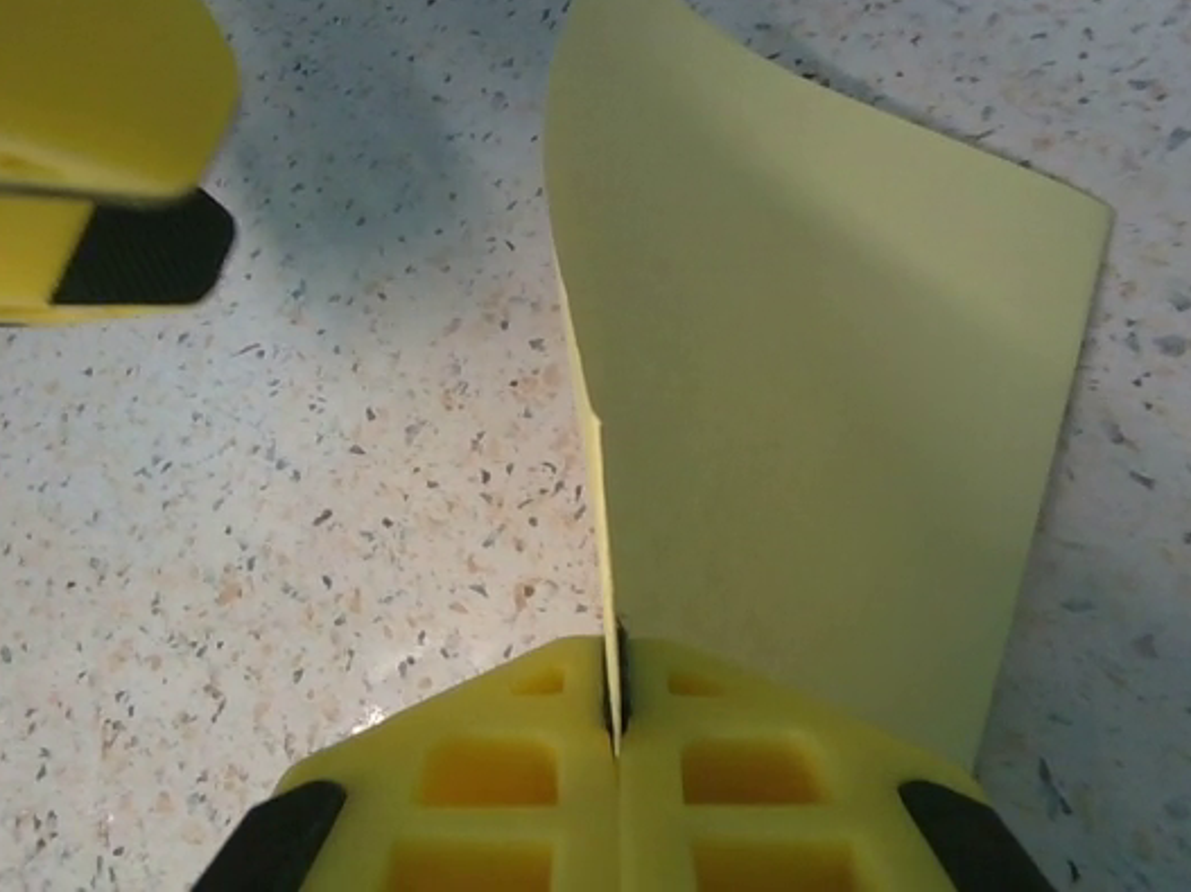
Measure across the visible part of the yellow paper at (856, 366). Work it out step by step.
Actual size ≈ 8.7 cm
Edges: (565, 292), (1060, 418)
Apparent size = sqrt((1060 - 565)^2 + (418 - 292)^2) = 511 px
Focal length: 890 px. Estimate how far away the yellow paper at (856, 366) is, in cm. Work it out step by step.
Distance from the camera = focal length * actual size / apparent size = 890 * 8.7 / 511 = 15.2 cm
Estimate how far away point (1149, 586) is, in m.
0.118
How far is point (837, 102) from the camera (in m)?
0.165
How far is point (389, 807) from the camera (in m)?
0.060
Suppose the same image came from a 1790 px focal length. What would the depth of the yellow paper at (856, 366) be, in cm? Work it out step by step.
Distance from the camera = focal length * actual size / apparent size = 1790 * 8.7 / 511 = 30.5 cm
